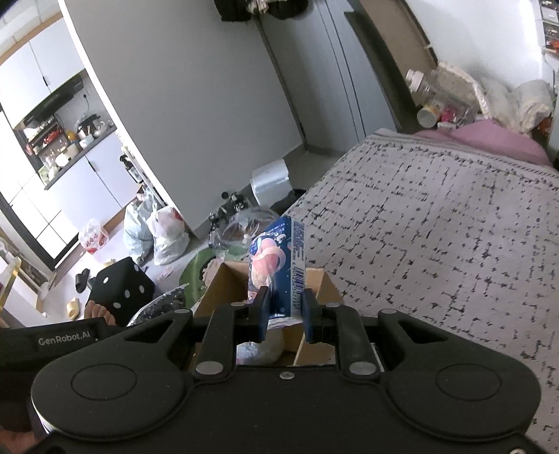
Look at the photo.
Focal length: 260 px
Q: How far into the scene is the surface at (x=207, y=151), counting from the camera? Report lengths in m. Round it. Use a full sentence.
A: The distance from the camera to the surface at (x=207, y=151) comes out to 1.2 m.
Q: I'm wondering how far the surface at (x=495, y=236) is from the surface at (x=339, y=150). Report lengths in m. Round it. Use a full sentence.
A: A string stretched from the surface at (x=339, y=150) to the surface at (x=495, y=236) would measure 1.2 m.
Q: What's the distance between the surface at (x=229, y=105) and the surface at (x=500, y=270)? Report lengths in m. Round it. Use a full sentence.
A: The 3D distance between the surface at (x=229, y=105) and the surface at (x=500, y=270) comes to 1.3 m.
